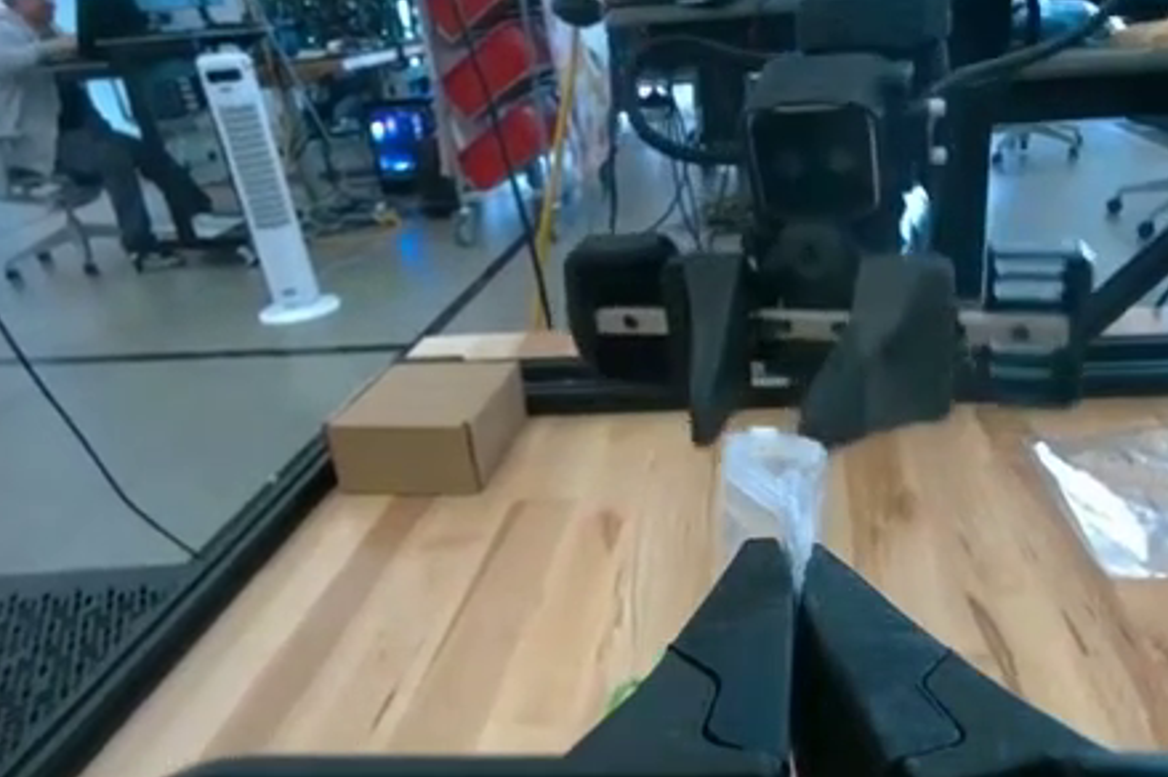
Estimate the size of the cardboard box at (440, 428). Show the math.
Actual size ≈ 13.0 cm
Opposite edges: (328, 428), (520, 428)
Size in pixels = 520 - 328 = 192 px
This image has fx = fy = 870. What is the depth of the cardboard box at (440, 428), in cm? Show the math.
Depth = focal length × actual size / size in pixels = 870 × 13.0 / 192 = 58.9 cm
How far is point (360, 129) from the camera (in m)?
4.029
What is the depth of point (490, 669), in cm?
43.2
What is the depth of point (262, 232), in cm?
308.3
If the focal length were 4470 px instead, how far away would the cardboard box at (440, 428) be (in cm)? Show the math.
Depth = focal length × actual size / size in pixels = 4470 × 13.0 / 192 = 302.7 cm
